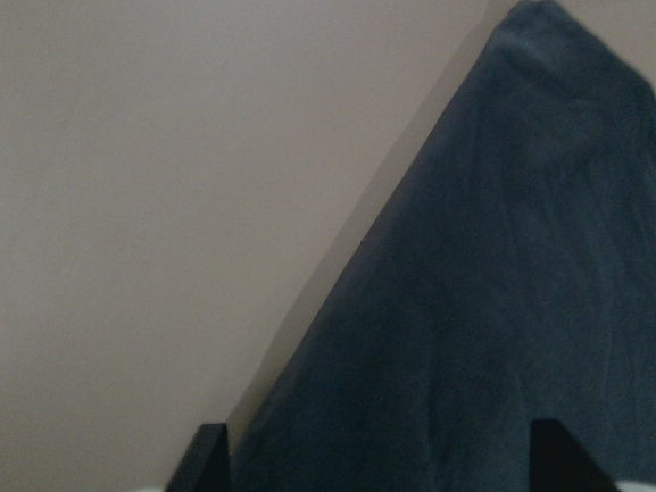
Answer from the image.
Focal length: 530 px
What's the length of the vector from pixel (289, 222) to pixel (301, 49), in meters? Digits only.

0.097

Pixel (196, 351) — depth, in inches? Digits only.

9.0

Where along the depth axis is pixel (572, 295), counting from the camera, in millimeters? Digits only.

312

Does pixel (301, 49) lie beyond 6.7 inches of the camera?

yes

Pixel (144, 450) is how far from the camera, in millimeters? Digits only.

213

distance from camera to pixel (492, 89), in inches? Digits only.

12.6

